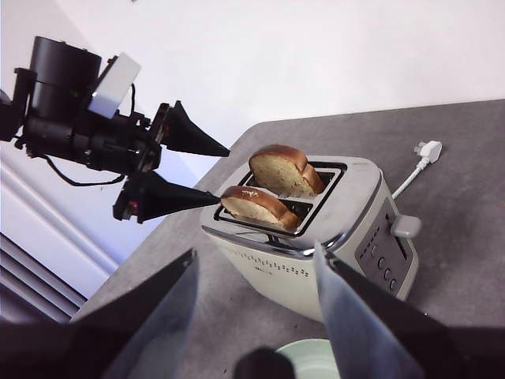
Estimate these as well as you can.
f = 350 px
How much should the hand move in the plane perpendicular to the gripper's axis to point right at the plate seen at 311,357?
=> right 67 mm and down 293 mm
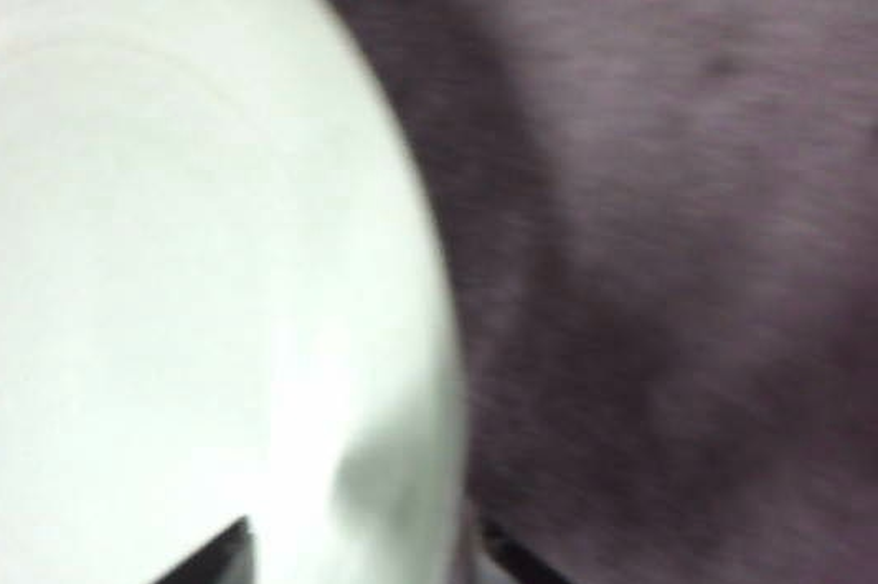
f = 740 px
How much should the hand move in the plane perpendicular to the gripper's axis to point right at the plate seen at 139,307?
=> left 48 mm and up 32 mm
